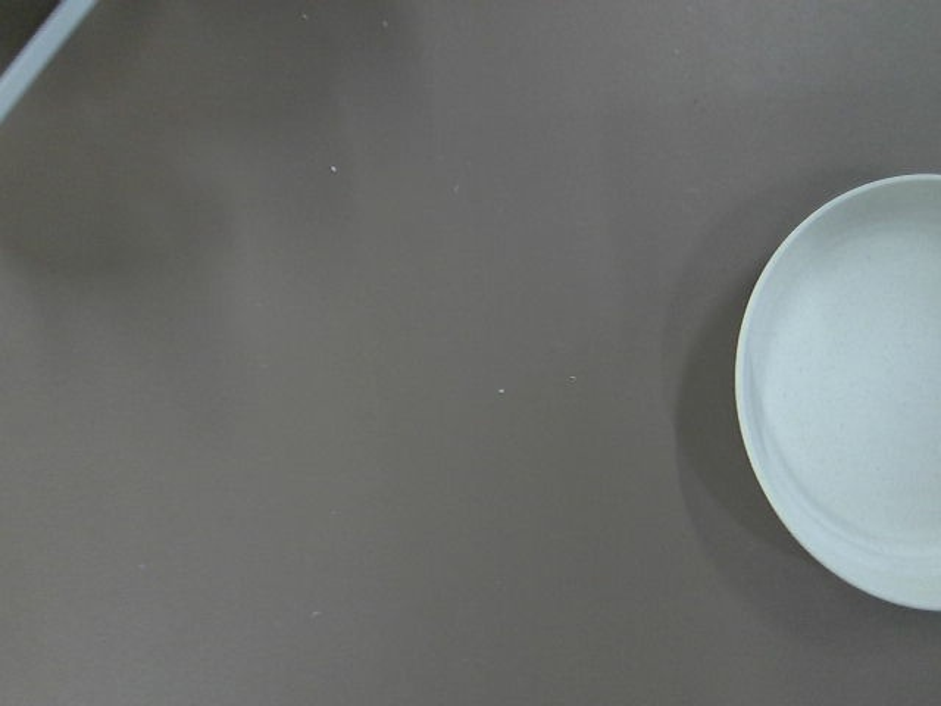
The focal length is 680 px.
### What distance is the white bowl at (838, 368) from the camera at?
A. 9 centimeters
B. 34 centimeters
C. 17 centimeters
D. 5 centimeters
B.

